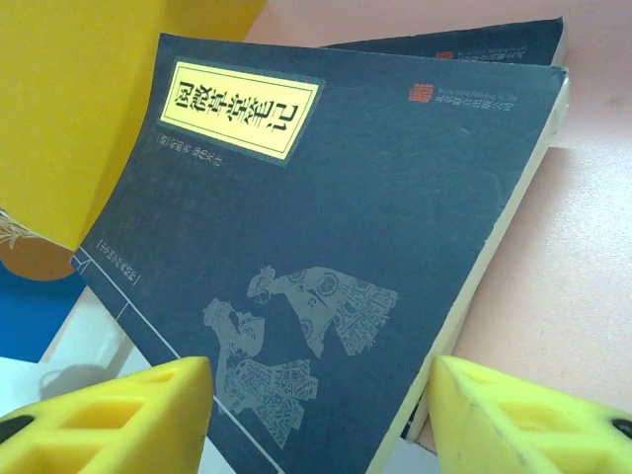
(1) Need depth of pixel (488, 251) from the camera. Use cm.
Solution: ~9.4 cm
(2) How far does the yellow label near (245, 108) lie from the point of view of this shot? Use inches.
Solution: ~6.2 in
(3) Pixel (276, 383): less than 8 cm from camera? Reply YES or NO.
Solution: NO
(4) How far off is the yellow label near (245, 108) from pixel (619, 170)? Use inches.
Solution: ~5.0 in
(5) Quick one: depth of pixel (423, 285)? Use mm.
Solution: ~98 mm
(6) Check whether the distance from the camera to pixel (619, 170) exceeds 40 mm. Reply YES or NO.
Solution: YES
